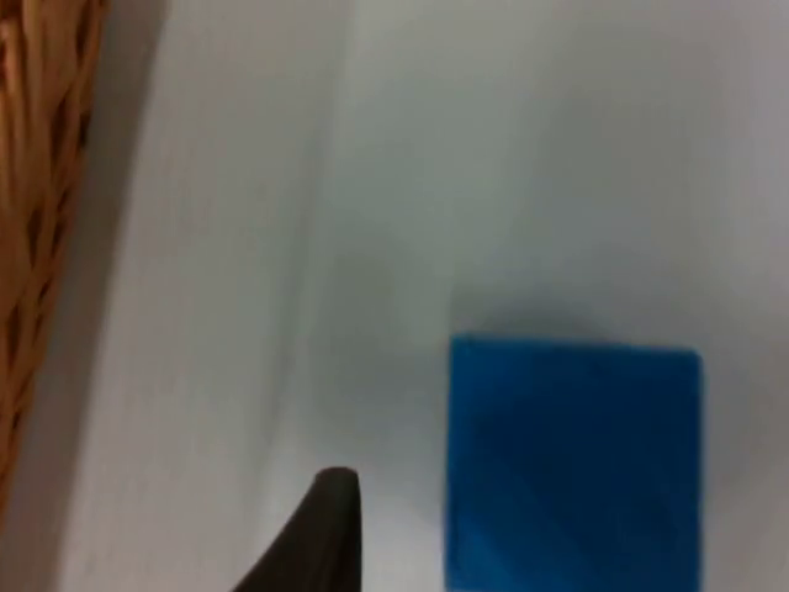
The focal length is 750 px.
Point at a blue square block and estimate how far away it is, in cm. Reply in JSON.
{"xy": [572, 461], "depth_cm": 14.6}
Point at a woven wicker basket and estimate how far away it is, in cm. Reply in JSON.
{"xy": [37, 221], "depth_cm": 17.5}
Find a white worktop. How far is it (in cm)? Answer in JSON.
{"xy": [493, 160], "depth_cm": 20.6}
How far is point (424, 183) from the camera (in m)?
0.207
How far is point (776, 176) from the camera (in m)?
0.201
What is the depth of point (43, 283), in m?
0.194
